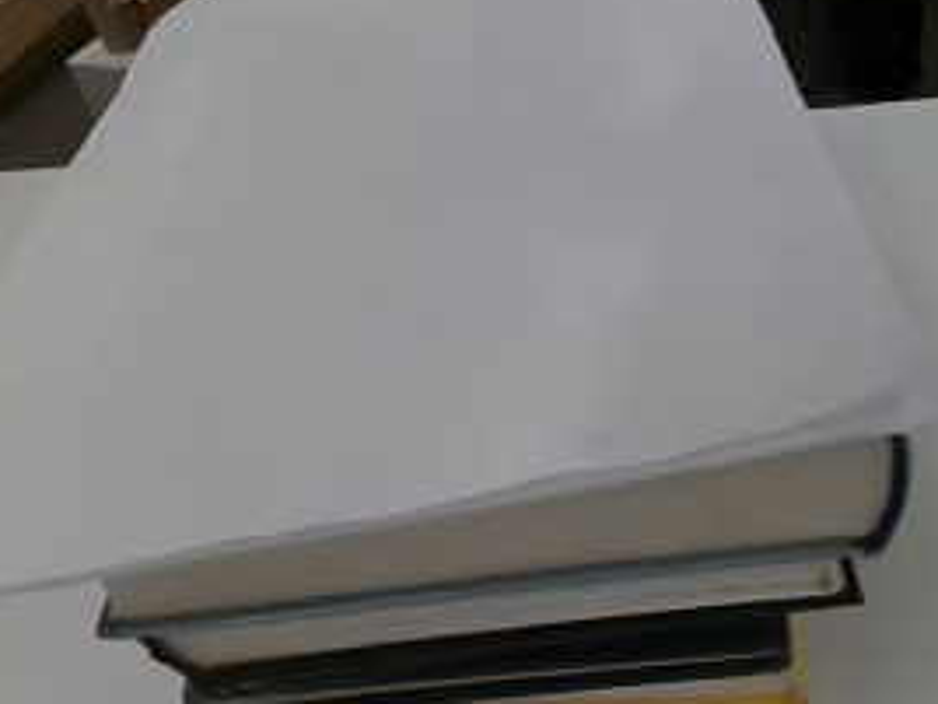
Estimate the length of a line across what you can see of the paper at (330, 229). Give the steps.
Real span ~ 21.5 cm
Opposite edges: (0, 290), (816, 140)
Apparent span = sqrt((816 - 0)**2 + (290 - 140)**2) = 830 px
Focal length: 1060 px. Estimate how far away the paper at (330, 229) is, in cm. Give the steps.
Depth = focal length * real span / apparent span = 1060 * 21.5 / 830 = 27.5 cm
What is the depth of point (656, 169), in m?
0.260
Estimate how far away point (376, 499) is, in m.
0.206
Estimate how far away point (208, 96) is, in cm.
34.1
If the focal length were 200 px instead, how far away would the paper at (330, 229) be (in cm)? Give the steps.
Depth = focal length * real span / apparent span = 200 * 21.5 / 830 = 5.2 cm
